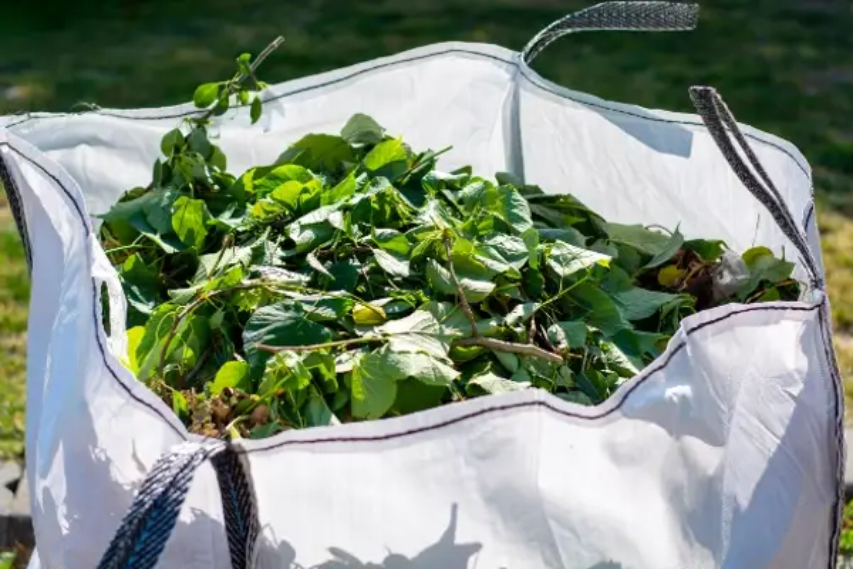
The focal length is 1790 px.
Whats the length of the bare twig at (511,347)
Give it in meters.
0.135 m.
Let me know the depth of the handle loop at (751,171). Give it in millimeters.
2224 mm.
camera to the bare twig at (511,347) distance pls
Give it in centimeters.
227.4 cm.
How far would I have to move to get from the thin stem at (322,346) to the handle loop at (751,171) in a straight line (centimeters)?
57.5 cm.
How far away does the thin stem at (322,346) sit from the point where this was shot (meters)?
2.210 m.
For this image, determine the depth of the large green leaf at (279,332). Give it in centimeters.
225.9 cm.
